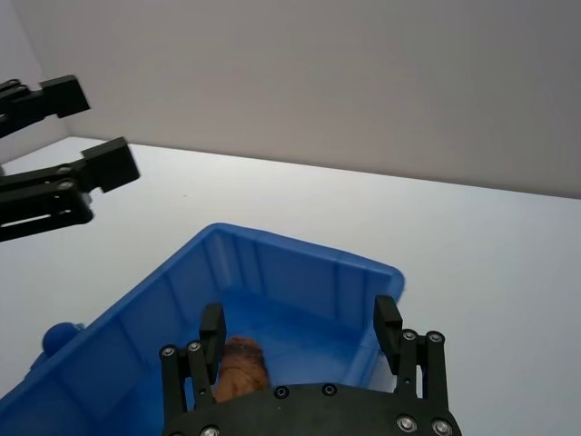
Question: How much distance separates the camera from the spot at pixel column 315, row 395? Report lengths in centimetres. No need to be exact. Just the number.
Answer: 11

Question: What's the camera's distance to the spot at pixel column 97, row 203? Report lengths in centimetres. No need to be exact. Just the number.
Answer: 53

Question: Give me the depth of the spot at pixel column 201, row 126. Report lengths in centimetres. No need to be exact. Just the number.
Answer: 63

Question: Between the spot at pixel column 418, row 301 and the spot at pixel column 315, row 395, what's the distance? Report lengths in centimetres. No need to be exact. Just the number.
Answer: 24

Question: Does the spot at pixel column 493, row 193 lie farther from the camera than the spot at pixel column 418, row 301?
Answer: yep

Question: Camera-to-spot at pixel column 188, row 306 range? Report lengths in centimetres. No need to be exact. Just the number.
Answer: 31

